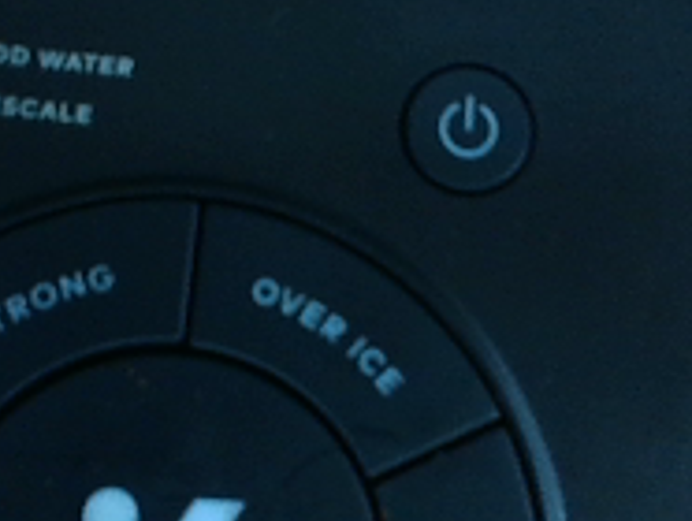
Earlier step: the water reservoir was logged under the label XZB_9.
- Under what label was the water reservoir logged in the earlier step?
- XZB_9
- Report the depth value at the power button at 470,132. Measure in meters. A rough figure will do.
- 0.10 m
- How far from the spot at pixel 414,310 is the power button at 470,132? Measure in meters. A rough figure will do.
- 0.02 m
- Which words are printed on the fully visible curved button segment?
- OVER ICE
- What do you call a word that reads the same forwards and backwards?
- A palindrome
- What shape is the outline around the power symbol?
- The outline around the power symbol is a circle.
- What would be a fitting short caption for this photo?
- Close-up of a dark appliance control panel
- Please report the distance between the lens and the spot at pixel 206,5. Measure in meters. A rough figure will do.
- 0.11 m
